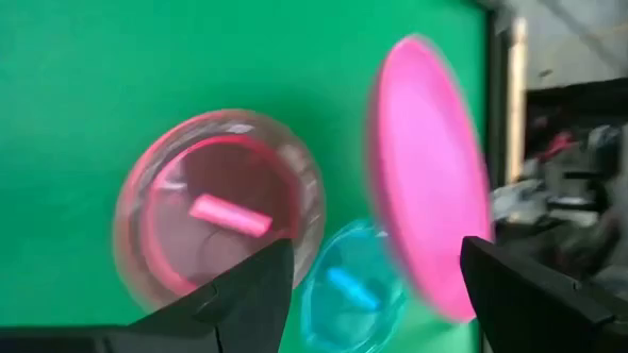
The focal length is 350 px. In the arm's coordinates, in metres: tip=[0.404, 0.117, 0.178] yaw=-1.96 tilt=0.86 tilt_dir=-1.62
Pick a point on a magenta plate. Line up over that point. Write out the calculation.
Magenta plate: at (427, 182)
Spot straight below the gripper: (167, 208)
Error right in the image ≈ 0.145 m
Error up in the image ≈ 0.015 m
Image right, in the arm's axes = (cos(yaw), sin(yaw)) = (cos(-1.96), sin(-1.96)) = (-0.379, -0.925)
Image up, in the arm's axes = (-sin(yaw), cos(yaw)) = (0.925, -0.379)
Move = error right × image right + error up × image up = 0.145 × (-0.379, -0.925) + 0.015 × (0.925, -0.379) = (-0.041, -0.140) m
New position = tip + move = (0.404, 0.117) + (-0.041, -0.140) = (0.363, -0.023) m
Distance to move = √((-0.041)² + (-0.140)²) = 0.146 m
Lined up before the move (within 0.02 m)? 0.146 ≥ 0.02, so no
